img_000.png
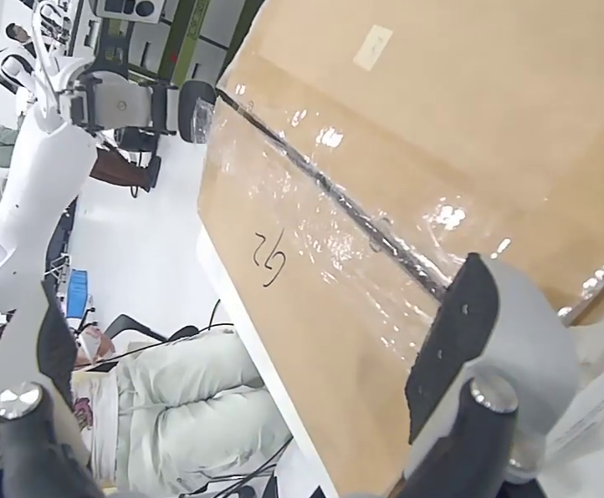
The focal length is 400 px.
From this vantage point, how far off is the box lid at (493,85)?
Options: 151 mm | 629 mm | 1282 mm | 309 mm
151 mm
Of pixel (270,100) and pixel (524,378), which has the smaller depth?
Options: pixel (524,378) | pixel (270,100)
pixel (524,378)
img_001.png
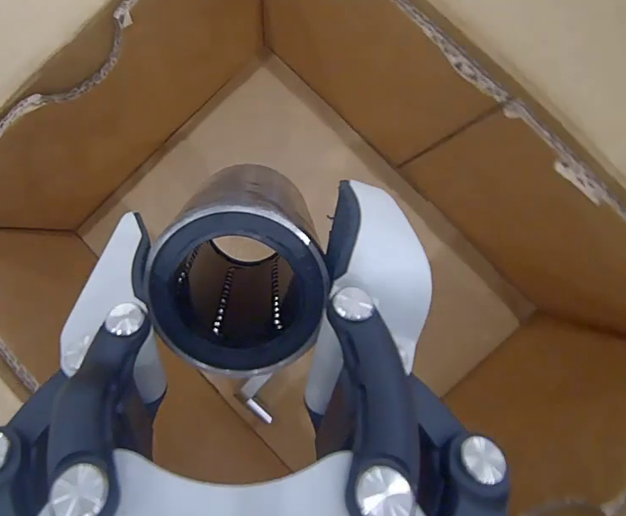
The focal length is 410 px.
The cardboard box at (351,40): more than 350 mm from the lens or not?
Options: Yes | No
No
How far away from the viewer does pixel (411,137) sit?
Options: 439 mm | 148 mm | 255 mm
255 mm
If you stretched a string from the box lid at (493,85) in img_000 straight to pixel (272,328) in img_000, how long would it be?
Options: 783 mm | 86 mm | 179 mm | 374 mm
179 mm
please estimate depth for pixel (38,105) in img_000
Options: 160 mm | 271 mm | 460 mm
460 mm
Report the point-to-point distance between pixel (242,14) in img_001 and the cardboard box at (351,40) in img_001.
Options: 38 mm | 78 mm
78 mm
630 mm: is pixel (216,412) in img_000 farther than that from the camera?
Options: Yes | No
Yes
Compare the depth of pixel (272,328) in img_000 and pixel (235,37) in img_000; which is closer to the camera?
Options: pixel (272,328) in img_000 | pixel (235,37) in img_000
pixel (272,328) in img_000
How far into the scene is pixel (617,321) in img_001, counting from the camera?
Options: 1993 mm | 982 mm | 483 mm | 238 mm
238 mm
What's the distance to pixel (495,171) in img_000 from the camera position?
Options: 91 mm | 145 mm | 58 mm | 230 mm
145 mm
